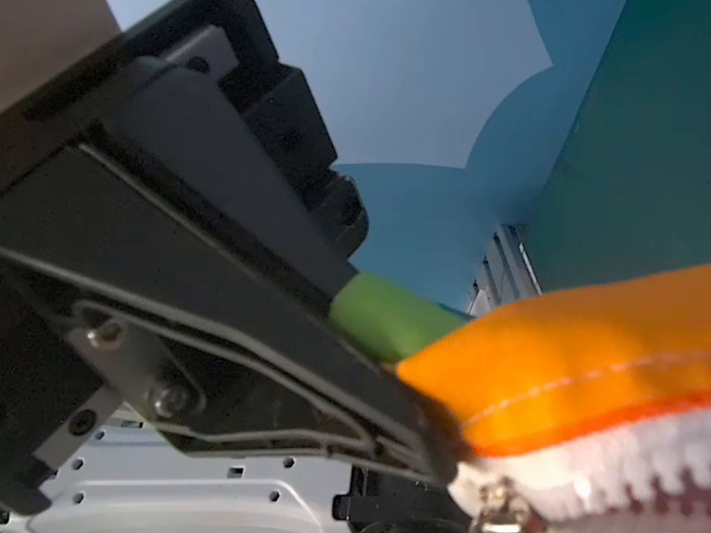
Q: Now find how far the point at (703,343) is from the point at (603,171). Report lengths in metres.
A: 0.455 m
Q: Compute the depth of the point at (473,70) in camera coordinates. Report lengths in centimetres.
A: 61.5 cm
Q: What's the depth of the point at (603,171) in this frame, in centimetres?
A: 49.5 cm
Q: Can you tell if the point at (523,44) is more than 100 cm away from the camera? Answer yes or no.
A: no
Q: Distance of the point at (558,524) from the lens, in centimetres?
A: 7.9 cm
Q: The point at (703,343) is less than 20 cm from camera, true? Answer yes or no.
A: yes
